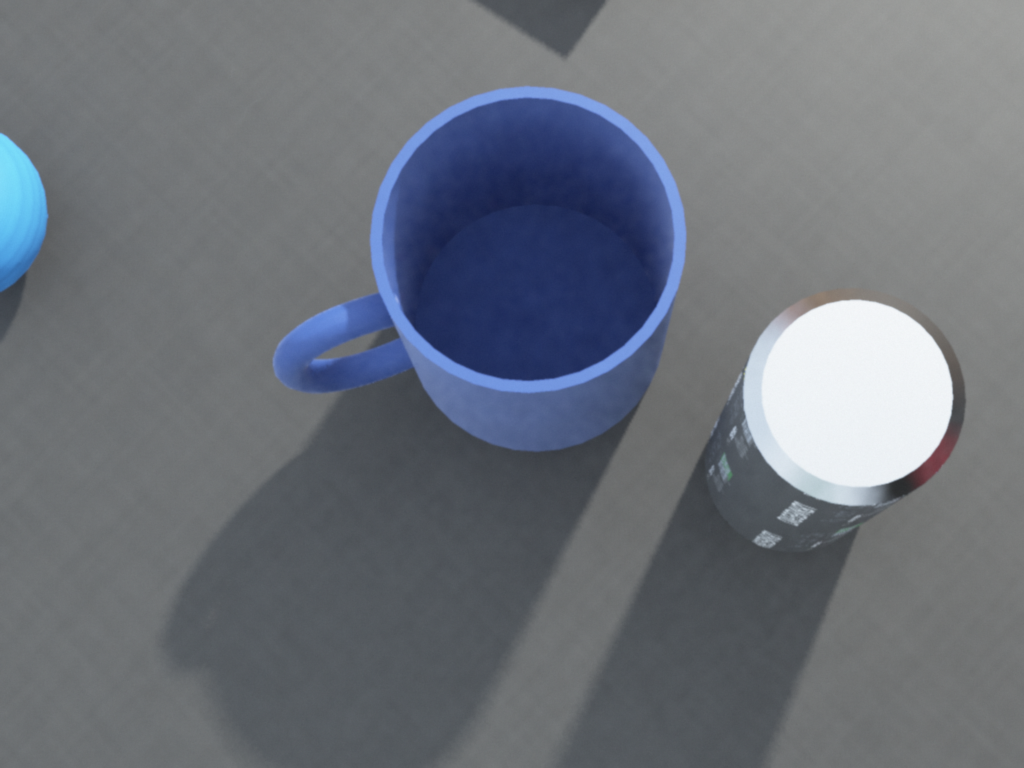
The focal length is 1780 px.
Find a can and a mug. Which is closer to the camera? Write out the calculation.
Can: at (834, 419), depth ≈ 42.1 cm
Mug: at (514, 271), depth ≈ 56.3 cm
Comparison: 42.1 < 56.3
Closer to the camera: can
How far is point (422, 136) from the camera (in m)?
0.467
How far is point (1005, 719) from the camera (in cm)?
53.7
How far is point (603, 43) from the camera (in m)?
0.580
